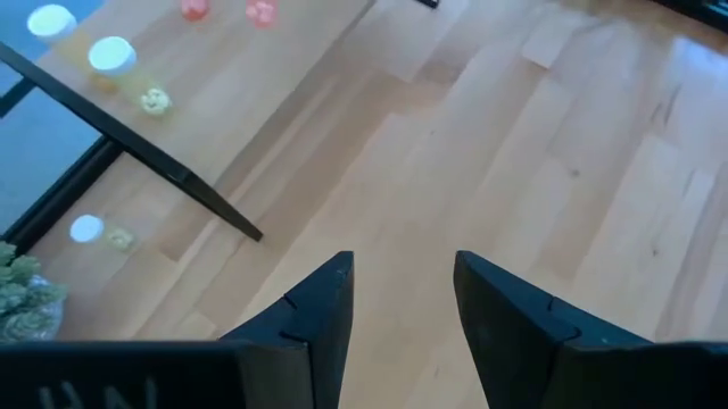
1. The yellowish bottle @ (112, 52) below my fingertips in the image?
Nope.
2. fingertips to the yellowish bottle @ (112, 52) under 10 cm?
Nope.
